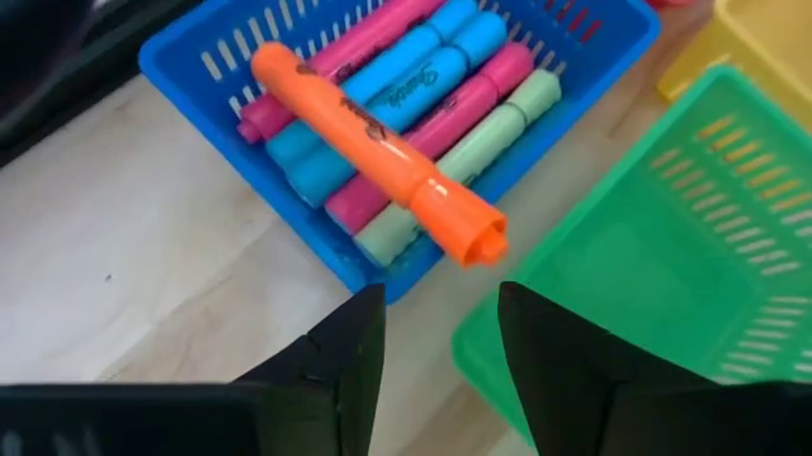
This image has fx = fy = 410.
The distance from the fingertips to the blue tray at pixel [203, 51] is 121 mm.
The green tray at pixel [660, 253] sits 193 mm from the camera.
The side offset from the fingertips to the green tray at pixel [660, 253] works out to 109 mm right.
